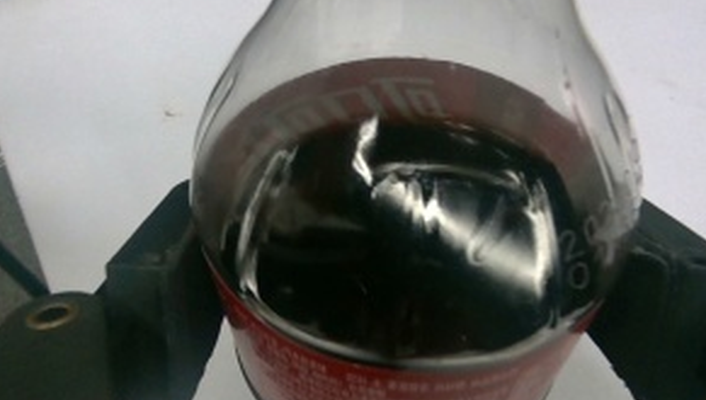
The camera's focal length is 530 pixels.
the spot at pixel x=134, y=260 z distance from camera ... 2.9 inches
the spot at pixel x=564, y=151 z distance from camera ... 2.7 inches
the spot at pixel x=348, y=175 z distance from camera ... 2.5 inches
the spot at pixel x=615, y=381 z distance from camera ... 7.3 inches
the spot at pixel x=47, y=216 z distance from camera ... 9.5 inches
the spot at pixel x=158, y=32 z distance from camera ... 13.1 inches
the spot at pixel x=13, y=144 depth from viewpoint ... 10.8 inches
